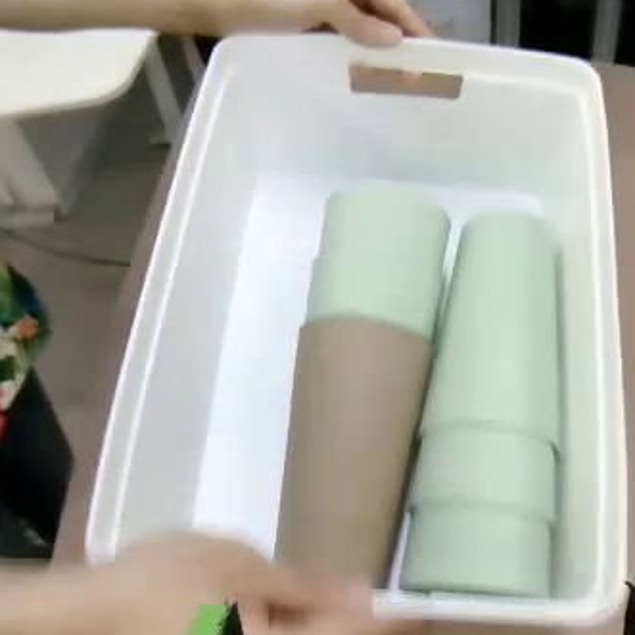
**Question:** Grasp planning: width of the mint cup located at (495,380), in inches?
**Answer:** 2.8 in

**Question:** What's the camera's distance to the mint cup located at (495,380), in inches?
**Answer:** 15.0 in

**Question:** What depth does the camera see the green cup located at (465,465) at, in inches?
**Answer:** 14.4 in

